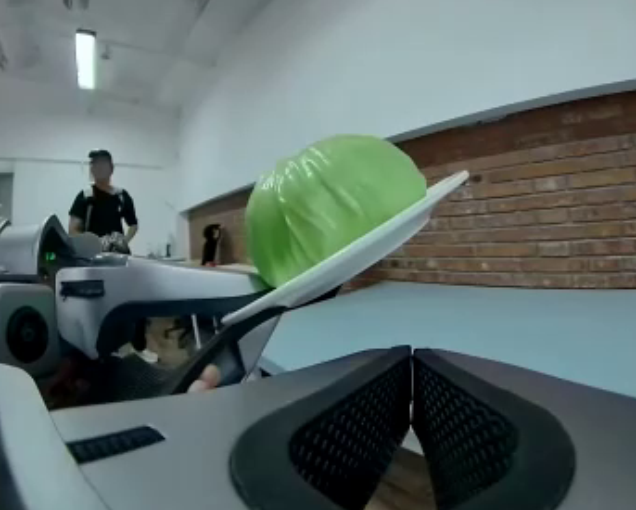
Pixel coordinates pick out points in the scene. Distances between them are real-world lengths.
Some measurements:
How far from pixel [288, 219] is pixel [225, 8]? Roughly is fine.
Around 309 centimeters
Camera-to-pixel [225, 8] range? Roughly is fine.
Around 208 centimeters
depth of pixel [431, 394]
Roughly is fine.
Around 9 centimeters
